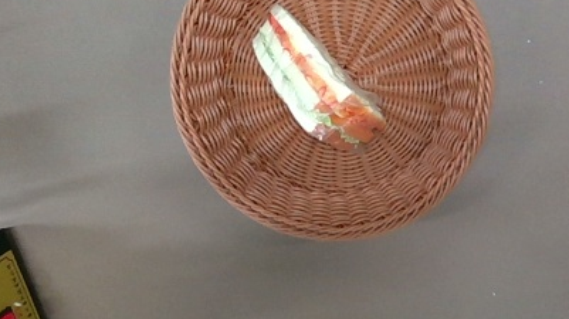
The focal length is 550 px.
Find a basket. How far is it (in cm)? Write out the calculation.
Pixel: (214, 139)
Edge pixels: (170, 77), (493, 77)
Apparent size = 493 - 170 = 323 px
Real size ~ 29.2 cm
Depth = focal length * real size / apparent size = 550 * 29.2 / 323 = 49.7 cm
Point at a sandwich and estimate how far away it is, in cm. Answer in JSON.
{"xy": [318, 87], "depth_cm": 43.8}
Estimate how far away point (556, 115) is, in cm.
56.5
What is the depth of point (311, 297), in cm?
61.2
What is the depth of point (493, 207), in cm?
58.9
